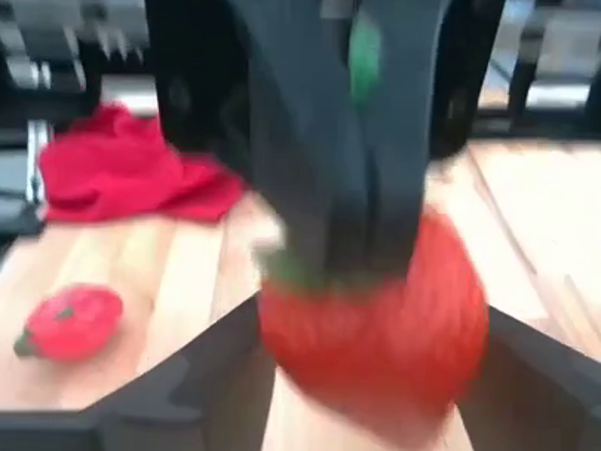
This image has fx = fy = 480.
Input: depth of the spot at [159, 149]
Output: Looks like 20.2 in.
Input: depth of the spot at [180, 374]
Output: Looks like 2.6 in.
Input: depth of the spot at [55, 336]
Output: Looks like 12.8 in.
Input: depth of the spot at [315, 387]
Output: Looks like 3.1 in.
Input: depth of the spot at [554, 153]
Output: Looks like 23.3 in.
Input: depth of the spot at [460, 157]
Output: Looks like 23.1 in.
